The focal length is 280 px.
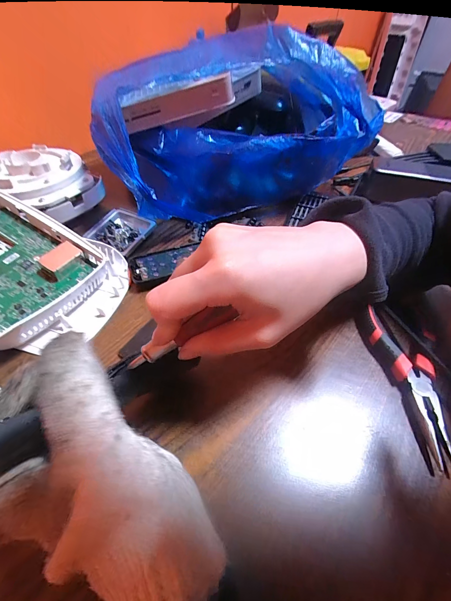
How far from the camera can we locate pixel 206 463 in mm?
203

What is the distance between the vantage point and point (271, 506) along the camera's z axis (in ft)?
0.611

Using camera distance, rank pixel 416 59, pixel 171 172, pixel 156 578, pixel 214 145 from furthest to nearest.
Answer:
pixel 416 59
pixel 171 172
pixel 214 145
pixel 156 578

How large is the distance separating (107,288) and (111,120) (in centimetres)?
17.9

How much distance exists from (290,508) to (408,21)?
4.731ft

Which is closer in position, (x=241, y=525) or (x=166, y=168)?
(x=241, y=525)

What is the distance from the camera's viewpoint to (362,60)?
0.591 m

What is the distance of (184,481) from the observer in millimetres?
149

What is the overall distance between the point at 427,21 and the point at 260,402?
4.660ft

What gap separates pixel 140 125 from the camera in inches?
14.05

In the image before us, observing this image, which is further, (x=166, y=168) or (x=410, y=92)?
(x=410, y=92)

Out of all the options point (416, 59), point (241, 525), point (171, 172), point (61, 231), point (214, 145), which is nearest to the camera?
point (241, 525)

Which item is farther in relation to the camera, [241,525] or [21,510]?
[241,525]

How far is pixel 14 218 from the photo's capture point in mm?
325

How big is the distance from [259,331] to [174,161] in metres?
0.312

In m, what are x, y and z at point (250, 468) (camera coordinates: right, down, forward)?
(0.018, 0.119, 0.201)

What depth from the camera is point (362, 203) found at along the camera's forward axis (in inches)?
7.19

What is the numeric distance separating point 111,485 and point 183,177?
36.2cm

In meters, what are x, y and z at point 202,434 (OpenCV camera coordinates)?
(-0.017, 0.102, 0.216)

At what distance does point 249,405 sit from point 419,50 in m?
1.445

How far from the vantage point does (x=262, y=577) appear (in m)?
0.163

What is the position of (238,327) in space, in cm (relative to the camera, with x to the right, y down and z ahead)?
(0.8, 1.5, 16.2)

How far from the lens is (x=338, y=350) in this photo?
271 mm
